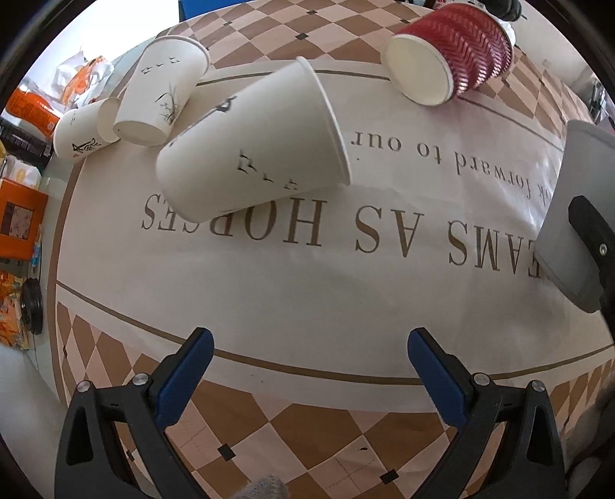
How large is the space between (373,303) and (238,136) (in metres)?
0.109

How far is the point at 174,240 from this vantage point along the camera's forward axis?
0.146m

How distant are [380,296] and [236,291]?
85 millimetres

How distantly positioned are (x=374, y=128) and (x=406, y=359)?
0.153 metres

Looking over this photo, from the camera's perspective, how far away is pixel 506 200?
4.97 inches

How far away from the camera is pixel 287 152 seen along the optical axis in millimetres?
86

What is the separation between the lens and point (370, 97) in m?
0.146

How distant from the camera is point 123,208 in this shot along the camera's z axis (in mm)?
157

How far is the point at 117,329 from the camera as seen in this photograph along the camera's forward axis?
0.470 ft

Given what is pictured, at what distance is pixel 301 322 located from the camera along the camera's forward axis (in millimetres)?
131

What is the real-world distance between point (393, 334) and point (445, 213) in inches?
3.23

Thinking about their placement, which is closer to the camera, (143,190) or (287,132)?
(287,132)

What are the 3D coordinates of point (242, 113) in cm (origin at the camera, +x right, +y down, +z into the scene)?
(-2.8, -6.1, 8.1)

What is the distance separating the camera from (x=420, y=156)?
13.7 cm

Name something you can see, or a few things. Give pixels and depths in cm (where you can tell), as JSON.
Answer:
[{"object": "large white paper cup", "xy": [254, 142], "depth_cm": 8.5}, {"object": "red ribbed cup", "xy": [450, 54]}, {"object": "mug", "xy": [556, 243]}, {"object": "tablecloth", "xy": [308, 284], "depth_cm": 13.3}]

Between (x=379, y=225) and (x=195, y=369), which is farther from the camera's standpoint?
(x=379, y=225)

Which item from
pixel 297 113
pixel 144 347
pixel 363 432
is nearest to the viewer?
pixel 297 113

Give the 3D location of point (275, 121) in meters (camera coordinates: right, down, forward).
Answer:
(-0.013, -0.054, 0.079)
